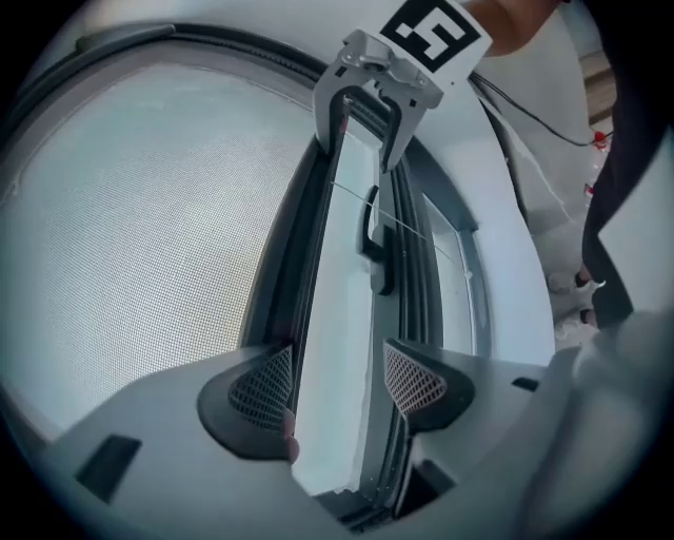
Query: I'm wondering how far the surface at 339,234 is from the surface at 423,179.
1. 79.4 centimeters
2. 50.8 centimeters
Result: 2
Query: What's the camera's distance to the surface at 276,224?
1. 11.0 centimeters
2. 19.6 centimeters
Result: 1
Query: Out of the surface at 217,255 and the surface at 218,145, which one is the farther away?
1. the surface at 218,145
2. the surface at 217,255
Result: 1
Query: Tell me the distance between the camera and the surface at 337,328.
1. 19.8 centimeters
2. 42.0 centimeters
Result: 1
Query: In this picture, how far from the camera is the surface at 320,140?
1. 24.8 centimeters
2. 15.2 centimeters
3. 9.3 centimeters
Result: 2
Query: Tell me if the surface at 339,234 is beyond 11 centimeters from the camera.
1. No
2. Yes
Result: 2
